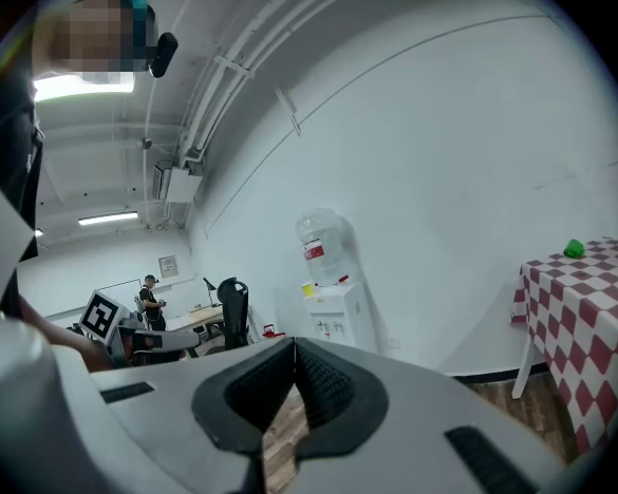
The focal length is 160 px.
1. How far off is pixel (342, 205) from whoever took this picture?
From the lens, pixel (342, 205) is about 104.6cm away.
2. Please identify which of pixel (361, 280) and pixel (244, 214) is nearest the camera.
Looking at pixel (361, 280) and pixel (244, 214), the camera sits closer to pixel (361, 280).
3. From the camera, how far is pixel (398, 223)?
In camera coordinates, pixel (398, 223) has a depth of 84.3cm.
